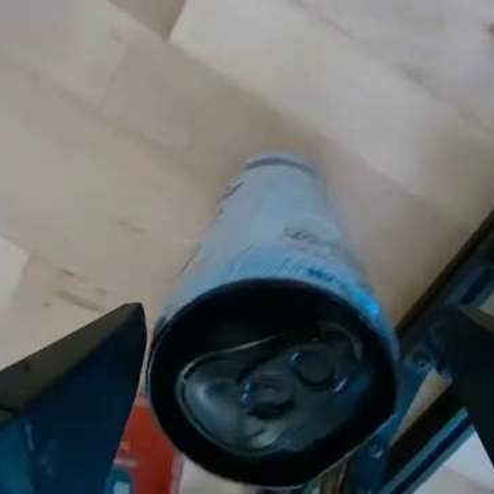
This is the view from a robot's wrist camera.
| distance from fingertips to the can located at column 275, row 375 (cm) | 1.6 |
